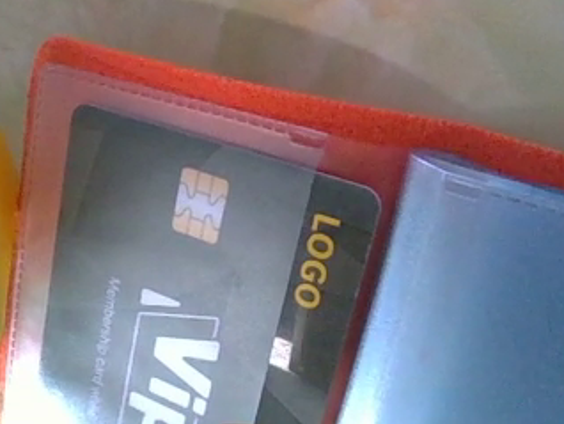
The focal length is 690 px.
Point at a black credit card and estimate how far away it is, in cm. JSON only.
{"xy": [210, 259], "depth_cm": 10.2}
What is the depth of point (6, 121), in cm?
15.7
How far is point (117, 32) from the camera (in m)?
0.136
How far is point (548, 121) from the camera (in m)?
0.097
